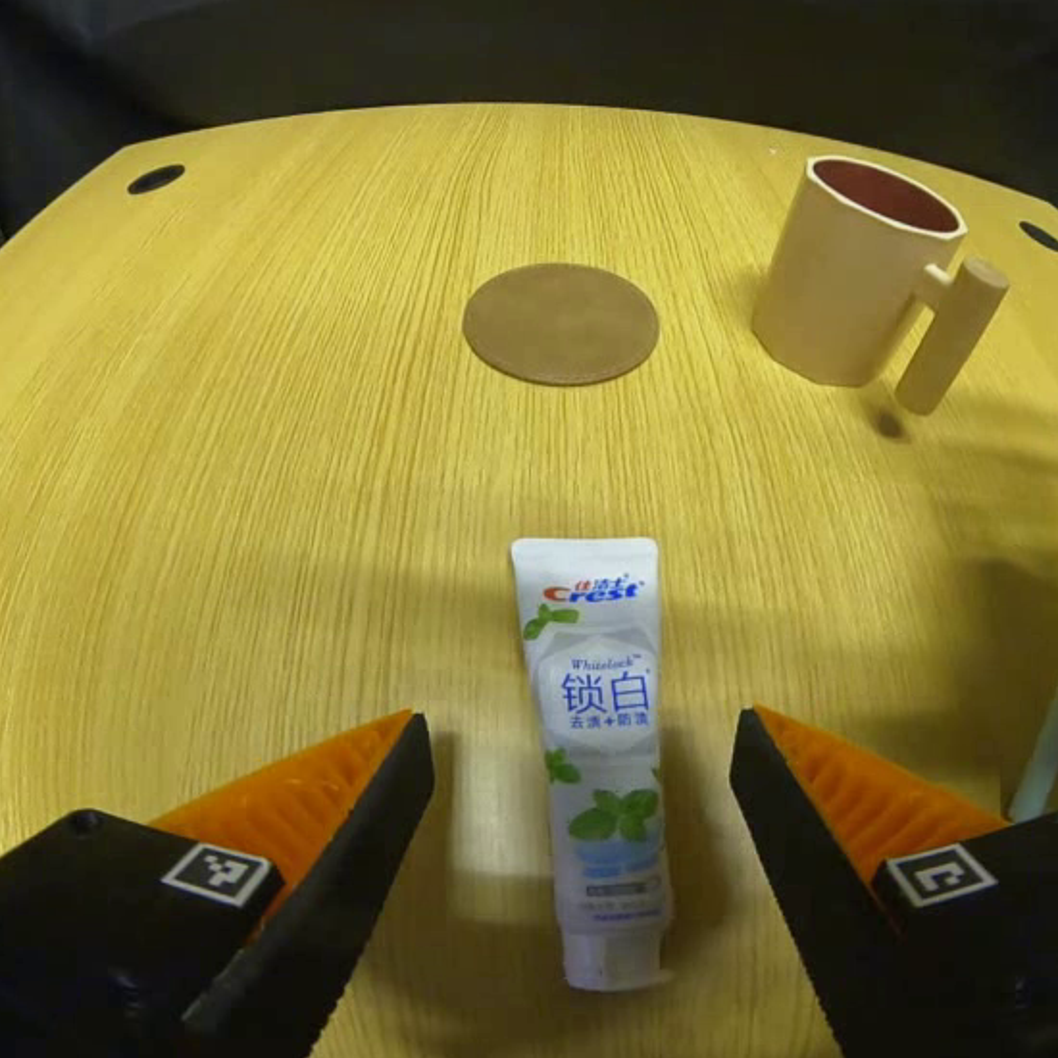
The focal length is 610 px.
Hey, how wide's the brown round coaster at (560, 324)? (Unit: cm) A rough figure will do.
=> 8
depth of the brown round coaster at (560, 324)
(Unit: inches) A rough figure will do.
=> 10
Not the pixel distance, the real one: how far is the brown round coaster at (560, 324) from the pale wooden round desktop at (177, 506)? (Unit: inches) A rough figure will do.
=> 7
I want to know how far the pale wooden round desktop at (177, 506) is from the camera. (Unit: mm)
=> 176
